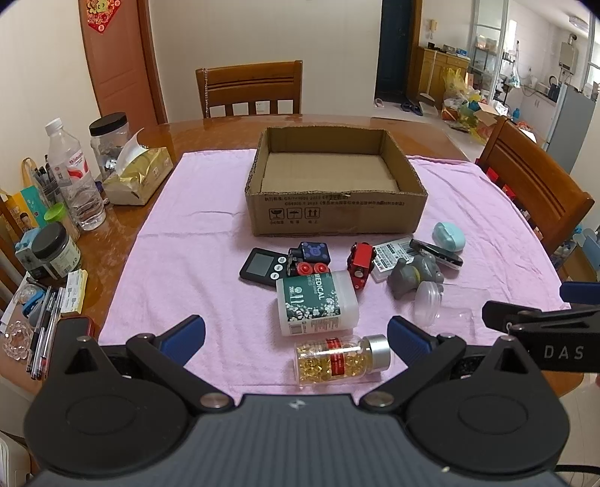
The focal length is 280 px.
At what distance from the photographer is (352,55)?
5.669ft

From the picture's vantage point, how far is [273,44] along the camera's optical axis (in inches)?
65.45

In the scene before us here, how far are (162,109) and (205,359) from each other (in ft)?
7.796

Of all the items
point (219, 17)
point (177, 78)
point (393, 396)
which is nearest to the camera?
point (393, 396)

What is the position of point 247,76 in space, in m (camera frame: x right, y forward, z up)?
(-0.177, 0.860, 0.634)

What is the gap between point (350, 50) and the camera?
1.698 metres

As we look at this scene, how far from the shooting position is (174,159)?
1.913 feet

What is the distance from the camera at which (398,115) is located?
2.889m

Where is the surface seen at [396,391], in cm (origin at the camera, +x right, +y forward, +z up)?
(2.6, 6.2, -3.6)

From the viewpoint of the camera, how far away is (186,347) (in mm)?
115

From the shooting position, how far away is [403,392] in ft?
0.201

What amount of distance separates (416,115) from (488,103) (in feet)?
3.721

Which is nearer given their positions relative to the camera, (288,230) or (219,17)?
(288,230)

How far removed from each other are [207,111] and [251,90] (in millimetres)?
175

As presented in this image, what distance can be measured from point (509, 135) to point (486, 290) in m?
0.520

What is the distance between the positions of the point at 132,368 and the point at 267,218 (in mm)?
313

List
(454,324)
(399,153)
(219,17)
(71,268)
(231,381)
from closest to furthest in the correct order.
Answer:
(231,381)
(454,324)
(71,268)
(399,153)
(219,17)

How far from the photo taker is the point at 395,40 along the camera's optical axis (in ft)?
9.669

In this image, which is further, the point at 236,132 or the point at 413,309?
the point at 236,132

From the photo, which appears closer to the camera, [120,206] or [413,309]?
[413,309]

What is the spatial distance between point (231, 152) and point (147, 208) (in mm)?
228

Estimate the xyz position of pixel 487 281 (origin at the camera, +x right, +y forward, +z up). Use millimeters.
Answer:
(285, 346, -44)

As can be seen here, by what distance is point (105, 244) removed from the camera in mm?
402
